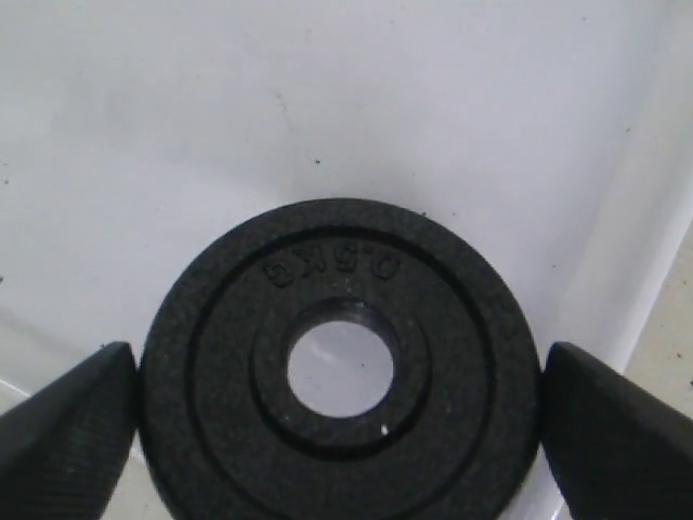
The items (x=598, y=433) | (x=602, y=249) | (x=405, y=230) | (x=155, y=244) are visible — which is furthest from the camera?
(x=155, y=244)

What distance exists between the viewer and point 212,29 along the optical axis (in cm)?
16.1

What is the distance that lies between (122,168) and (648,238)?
0.493 feet

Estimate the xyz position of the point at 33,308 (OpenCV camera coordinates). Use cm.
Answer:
(-10.2, 2.3, 17.6)

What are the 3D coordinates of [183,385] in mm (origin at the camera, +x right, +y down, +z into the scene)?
(-30, 27, 98)

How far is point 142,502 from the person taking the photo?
17.2 cm

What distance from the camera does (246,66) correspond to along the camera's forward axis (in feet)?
0.525

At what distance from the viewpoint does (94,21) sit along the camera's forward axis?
0.545 feet

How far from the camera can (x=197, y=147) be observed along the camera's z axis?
164 mm

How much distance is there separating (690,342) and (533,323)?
3.7 centimetres

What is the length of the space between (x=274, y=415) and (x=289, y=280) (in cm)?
2.6

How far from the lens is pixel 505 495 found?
92mm

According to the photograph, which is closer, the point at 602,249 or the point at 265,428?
the point at 265,428

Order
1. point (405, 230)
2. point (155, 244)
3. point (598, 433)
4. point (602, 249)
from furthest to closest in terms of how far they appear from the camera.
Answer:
point (155, 244)
point (602, 249)
point (405, 230)
point (598, 433)

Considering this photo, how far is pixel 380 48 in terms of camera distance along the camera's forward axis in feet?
0.502

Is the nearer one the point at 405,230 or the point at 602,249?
the point at 405,230

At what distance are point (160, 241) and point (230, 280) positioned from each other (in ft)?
0.227

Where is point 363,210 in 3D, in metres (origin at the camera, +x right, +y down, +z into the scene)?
(0.004, -0.006, 0.112)

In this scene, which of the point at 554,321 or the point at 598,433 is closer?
the point at 598,433

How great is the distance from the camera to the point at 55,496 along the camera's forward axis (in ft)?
0.260

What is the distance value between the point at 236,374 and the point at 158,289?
0.078m

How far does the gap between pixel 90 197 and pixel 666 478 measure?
0.165 meters

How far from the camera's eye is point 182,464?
0.304 ft
